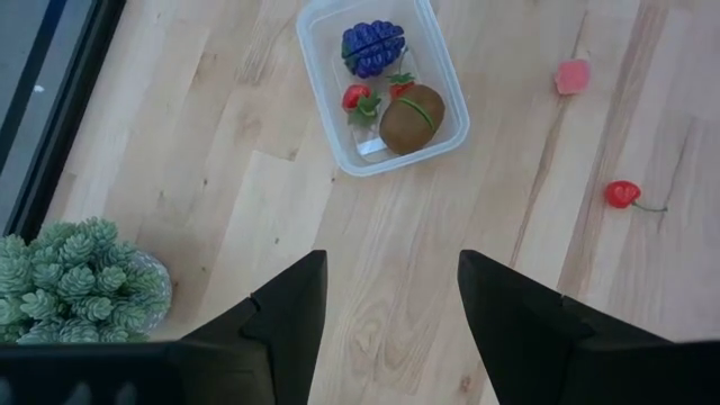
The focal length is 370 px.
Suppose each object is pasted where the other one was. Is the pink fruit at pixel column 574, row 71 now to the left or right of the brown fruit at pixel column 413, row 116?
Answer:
left
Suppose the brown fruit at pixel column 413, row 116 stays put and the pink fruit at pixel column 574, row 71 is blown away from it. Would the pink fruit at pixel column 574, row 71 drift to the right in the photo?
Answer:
yes
